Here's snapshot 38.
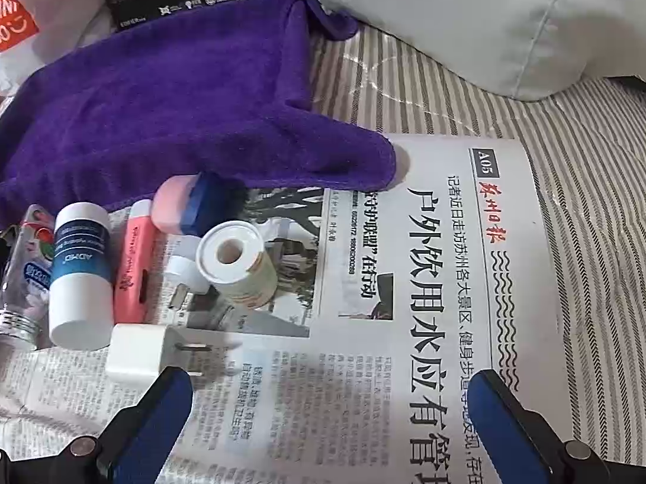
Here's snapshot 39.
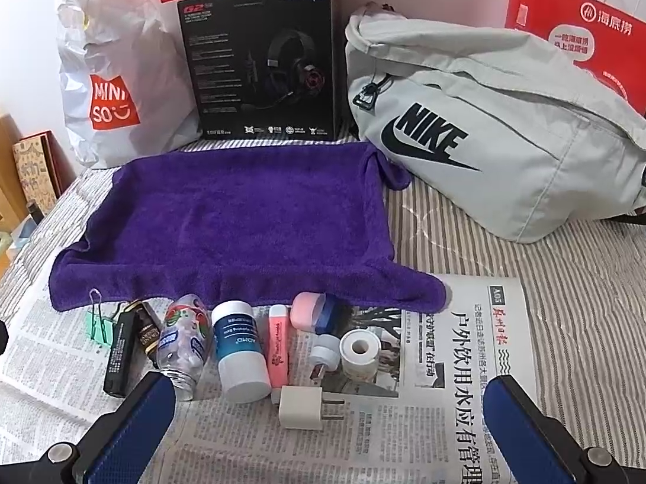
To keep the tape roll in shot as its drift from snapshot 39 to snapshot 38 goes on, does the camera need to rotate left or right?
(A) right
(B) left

B

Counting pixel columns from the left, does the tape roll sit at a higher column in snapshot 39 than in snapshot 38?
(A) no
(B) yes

B

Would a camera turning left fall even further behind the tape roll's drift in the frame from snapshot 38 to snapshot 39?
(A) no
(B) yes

B

